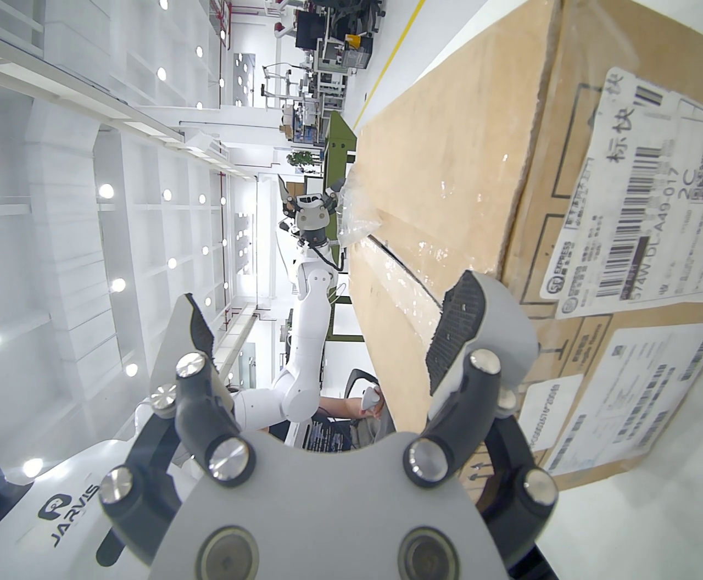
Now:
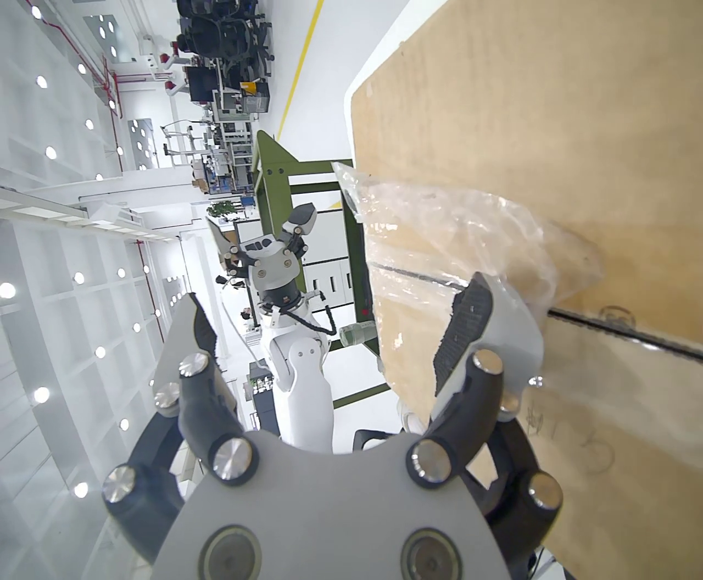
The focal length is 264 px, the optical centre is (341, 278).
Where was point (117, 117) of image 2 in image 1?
[225, 48]
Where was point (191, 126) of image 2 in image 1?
[290, 70]
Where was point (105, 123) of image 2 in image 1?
[213, 52]
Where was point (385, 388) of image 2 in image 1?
hidden
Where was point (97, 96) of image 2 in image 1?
[211, 24]
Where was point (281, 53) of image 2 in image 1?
[393, 10]
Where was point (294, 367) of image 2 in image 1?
[310, 286]
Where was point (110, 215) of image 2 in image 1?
[203, 143]
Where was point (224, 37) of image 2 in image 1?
out of view
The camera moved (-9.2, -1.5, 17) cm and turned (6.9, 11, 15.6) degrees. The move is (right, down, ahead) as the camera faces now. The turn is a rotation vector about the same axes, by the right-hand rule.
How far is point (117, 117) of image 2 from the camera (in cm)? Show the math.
Same point in image 1: (225, 48)
Lens distortion: too large to triangulate
Depth ≈ 531.6 cm
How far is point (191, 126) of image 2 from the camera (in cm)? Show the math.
Same point in image 1: (290, 70)
Lens distortion: too large to triangulate
Depth ≈ 517.9 cm
